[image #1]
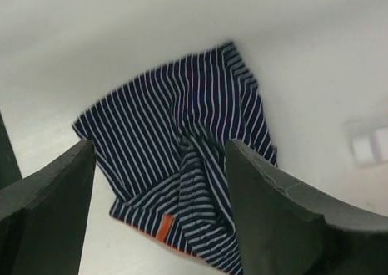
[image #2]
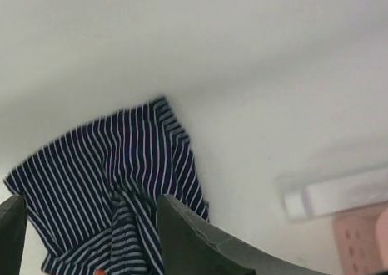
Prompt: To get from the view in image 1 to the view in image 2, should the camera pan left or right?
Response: right

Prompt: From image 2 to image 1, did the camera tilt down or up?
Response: down

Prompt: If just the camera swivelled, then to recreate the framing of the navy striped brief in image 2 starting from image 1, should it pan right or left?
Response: right

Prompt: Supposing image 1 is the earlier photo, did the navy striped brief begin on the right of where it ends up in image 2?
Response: yes

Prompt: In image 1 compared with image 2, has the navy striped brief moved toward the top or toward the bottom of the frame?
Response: toward the top

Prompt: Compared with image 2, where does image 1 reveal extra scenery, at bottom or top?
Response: bottom

